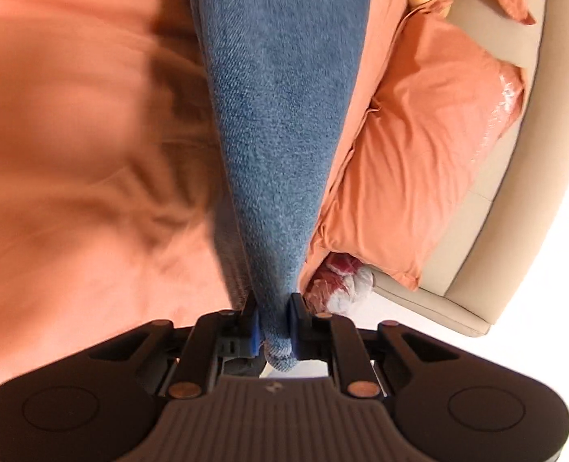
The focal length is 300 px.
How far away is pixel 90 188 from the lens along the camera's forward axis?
158 mm

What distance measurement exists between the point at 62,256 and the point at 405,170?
573mm

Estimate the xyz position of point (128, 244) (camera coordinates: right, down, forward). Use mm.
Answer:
(-120, 10, 209)

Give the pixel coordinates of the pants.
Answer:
(279, 119)

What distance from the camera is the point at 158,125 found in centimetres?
18.2

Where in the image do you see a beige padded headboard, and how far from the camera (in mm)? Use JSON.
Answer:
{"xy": [532, 159], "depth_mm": 631}

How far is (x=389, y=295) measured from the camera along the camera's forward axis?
35.16 inches

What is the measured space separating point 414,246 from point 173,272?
21.97 inches

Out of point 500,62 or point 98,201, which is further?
point 500,62

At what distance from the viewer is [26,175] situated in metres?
0.115

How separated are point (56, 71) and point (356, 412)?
18.1 cm

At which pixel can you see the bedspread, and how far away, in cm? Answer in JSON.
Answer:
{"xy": [55, 139], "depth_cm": 12.4}

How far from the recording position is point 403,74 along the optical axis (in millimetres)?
506

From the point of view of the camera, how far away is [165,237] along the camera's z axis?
24.0cm

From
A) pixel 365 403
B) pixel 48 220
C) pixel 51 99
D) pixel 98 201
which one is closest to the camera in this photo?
pixel 365 403

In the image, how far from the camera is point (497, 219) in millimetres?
730

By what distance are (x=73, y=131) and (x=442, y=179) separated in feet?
2.098

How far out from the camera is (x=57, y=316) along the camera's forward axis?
171 millimetres

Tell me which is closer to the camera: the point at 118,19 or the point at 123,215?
the point at 118,19

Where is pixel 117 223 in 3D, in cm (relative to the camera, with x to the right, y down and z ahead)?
(-11.8, -0.5, 19.0)
